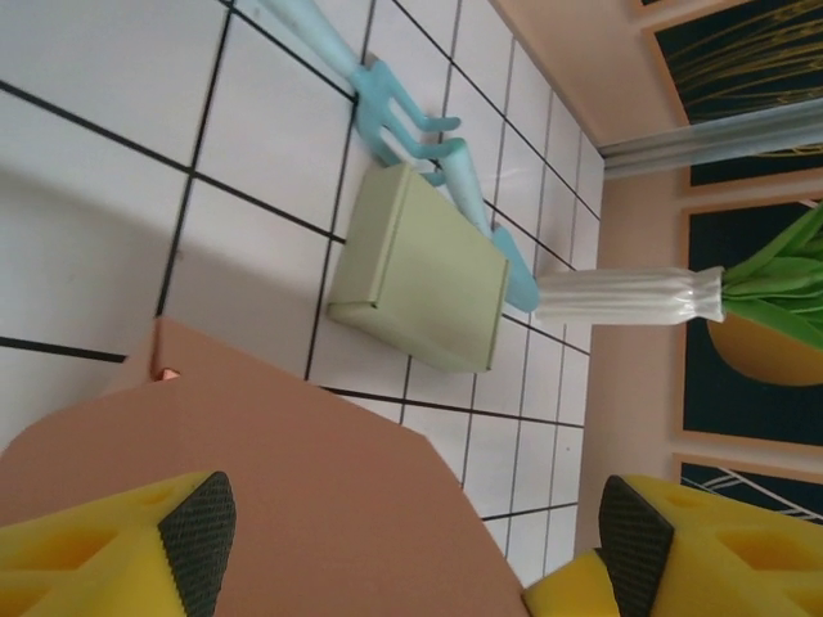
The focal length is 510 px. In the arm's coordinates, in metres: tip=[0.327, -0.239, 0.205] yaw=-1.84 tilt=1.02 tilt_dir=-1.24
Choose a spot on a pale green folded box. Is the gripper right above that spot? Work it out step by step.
Pale green folded box: at (418, 270)
Going straight down, the gripper lands at: (43, 403)
Gap right in the picture ≈ 0.200 m
Gap up in the picture ≈ 0.072 m
Picture right, in the arm's axes = (cos(yaw), sin(yaw)) = (cos(-1.84), sin(-1.84)) = (-0.266, -0.964)
Picture up, in the arm's axes = (-sin(yaw), cos(yaw)) = (0.964, -0.266)
Move = gap right · picture right + gap up · picture up = 0.200 · (-0.266, -0.964) + 0.072 · (0.964, -0.266) = (0.016, -0.212) m
Goal = tip + move = (0.327, -0.239) + (0.016, -0.212) = (0.343, -0.451) m
Distance to move = √(0.016² + (-0.212)²) = 0.213 m
Lined up (within 0.02 m)? 0.213 ≥ 0.02, so no
